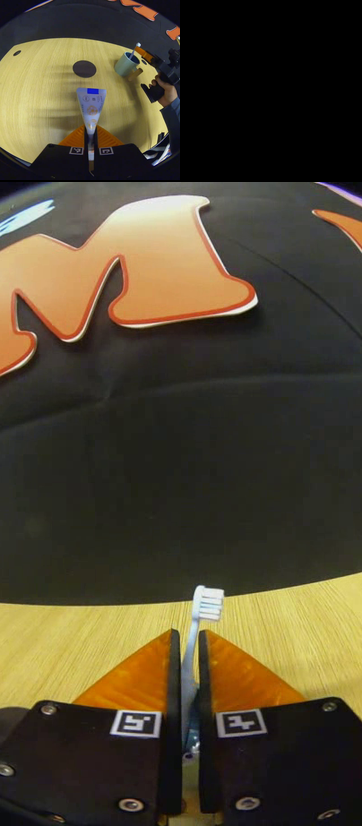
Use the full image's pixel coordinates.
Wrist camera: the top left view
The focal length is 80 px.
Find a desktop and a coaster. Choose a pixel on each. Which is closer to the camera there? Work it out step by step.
Desktop: pixel (30, 100), depth ≈ 21.8 cm
Coaster: pixel (84, 69), depth ≈ 32.5 cm
Depths: 21.8 < 32.5
Answer: desktop
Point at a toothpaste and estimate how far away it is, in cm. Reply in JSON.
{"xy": [91, 107], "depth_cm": 12.3}
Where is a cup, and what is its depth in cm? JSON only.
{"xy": [125, 66], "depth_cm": 29.6}
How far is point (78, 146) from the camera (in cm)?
7.8
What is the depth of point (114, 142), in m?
0.082
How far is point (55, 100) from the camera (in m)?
0.242
